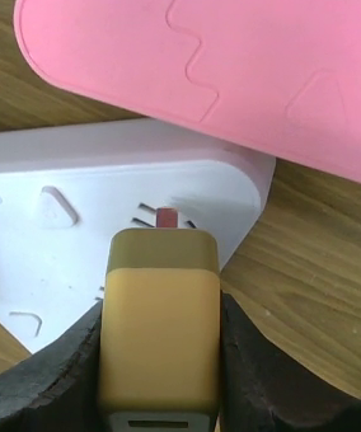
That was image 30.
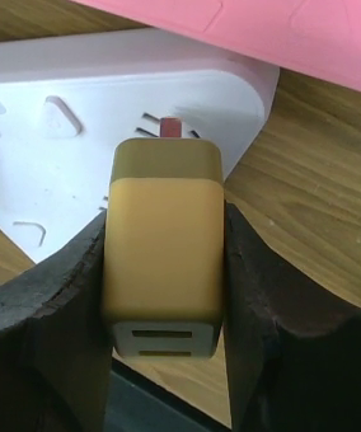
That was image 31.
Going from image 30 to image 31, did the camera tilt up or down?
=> down
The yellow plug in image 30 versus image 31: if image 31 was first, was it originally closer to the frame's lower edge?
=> no
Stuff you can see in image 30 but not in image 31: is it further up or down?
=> up
